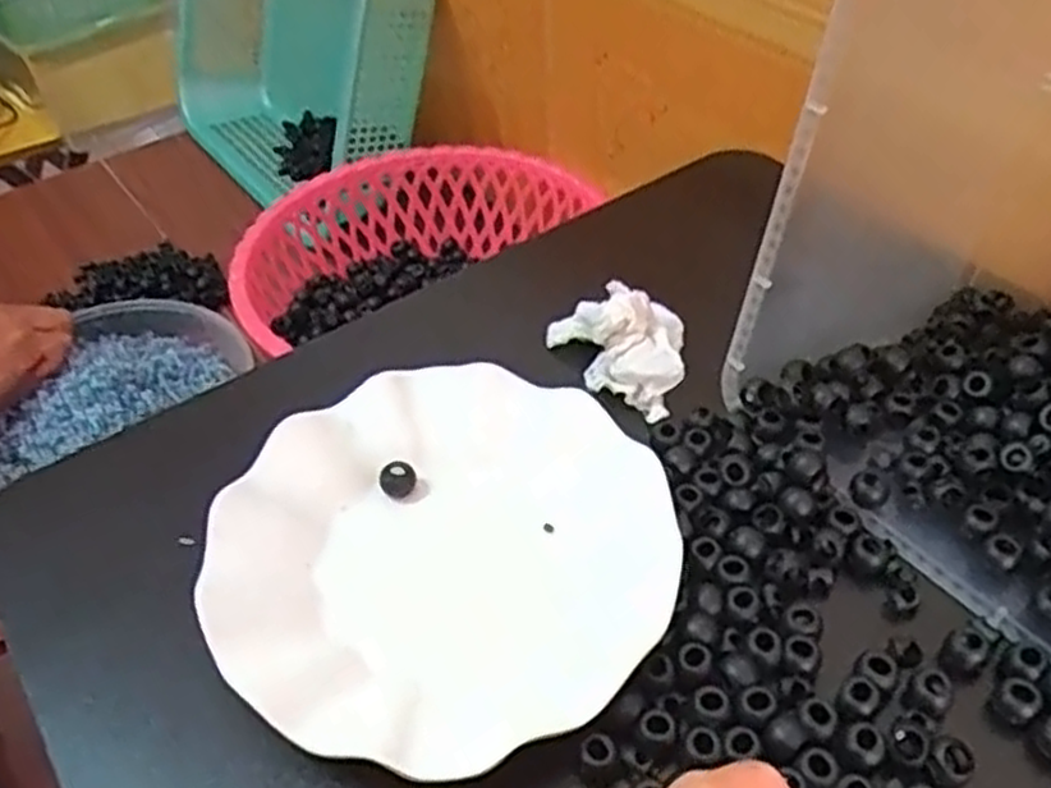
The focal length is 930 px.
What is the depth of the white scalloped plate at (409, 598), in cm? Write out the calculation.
Endpoints: (197, 574), (681, 571)
Actual span: about 19.9 cm
Apparent span = sqrt((681 - 197)^2 + (574 - 571)^2) = 484 px
Depth = focal length * actual span / apparent span = 930 * 19.9 / 484 = 38.2 cm
